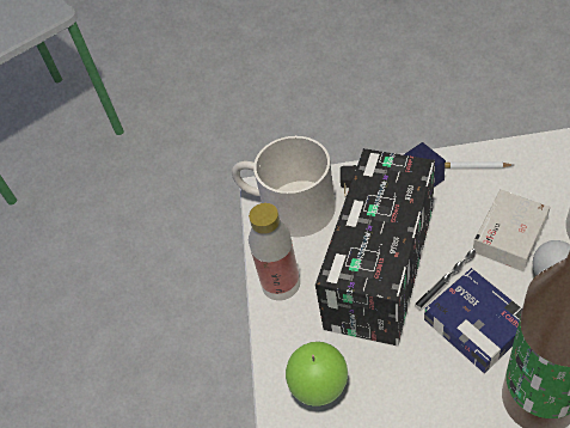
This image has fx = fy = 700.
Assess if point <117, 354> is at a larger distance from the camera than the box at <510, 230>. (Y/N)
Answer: Y
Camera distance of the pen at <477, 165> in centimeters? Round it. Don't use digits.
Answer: Eighty-nine centimetres
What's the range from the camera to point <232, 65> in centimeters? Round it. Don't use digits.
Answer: Two hundred forty-six centimetres
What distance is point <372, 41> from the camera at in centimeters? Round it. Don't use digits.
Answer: Two hundred forty-five centimetres
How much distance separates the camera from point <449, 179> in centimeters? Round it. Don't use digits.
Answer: Eighty-nine centimetres
